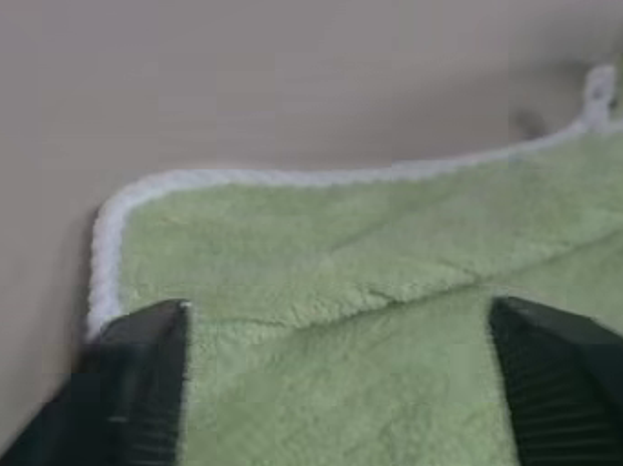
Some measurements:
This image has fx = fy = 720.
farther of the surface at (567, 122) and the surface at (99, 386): the surface at (567, 122)
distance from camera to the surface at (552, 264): 261 mm
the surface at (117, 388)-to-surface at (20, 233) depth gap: 156 mm
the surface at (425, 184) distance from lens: 285 mm
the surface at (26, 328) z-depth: 202 mm
